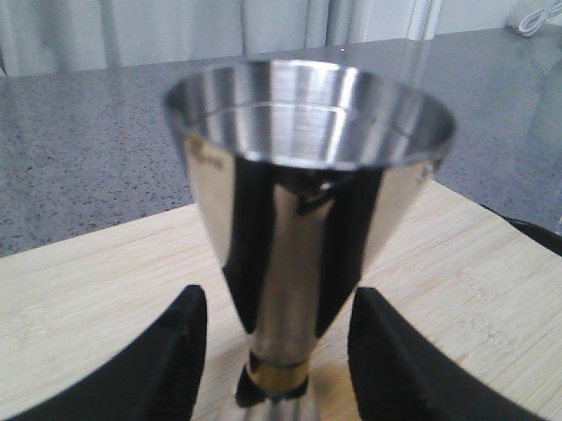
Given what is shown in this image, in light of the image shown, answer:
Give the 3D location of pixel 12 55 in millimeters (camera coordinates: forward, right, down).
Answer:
(441, -271, -138)

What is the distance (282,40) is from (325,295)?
61.4cm

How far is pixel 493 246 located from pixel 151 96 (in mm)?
342

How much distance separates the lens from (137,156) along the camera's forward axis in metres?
0.328

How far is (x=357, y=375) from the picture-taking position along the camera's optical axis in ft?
0.346

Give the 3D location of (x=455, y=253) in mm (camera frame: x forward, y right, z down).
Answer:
(228, 91, 32)

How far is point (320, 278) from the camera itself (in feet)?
0.235

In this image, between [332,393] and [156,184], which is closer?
[332,393]

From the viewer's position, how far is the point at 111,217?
26.0 centimetres

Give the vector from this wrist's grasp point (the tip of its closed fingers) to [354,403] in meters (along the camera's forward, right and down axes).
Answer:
(0.035, 0.026, 0.040)

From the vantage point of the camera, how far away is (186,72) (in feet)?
1.681

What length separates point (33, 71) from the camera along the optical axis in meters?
0.459

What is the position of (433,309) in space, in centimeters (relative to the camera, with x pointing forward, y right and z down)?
(19.3, 6.7, 5.2)

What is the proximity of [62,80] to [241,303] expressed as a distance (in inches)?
17.83

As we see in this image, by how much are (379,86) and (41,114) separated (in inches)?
14.80

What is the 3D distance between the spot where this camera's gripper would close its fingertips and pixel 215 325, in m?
0.068

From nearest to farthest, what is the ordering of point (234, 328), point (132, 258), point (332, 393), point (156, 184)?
1. point (332, 393)
2. point (234, 328)
3. point (132, 258)
4. point (156, 184)

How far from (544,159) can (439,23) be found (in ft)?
1.767

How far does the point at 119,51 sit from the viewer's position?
0.524 metres

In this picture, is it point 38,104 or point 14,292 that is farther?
point 38,104

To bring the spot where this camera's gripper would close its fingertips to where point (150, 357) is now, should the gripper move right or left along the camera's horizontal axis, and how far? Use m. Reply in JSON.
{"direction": "left", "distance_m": 0.023}

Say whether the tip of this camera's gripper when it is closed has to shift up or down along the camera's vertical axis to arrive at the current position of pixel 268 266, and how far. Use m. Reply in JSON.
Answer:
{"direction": "up", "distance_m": 0.021}

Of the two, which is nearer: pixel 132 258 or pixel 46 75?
pixel 132 258

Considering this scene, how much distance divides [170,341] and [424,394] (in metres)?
0.046

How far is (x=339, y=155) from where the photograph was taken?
0.275 ft

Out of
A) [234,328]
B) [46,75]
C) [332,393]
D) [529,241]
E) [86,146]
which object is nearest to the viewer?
[332,393]

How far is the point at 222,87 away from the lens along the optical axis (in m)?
0.079
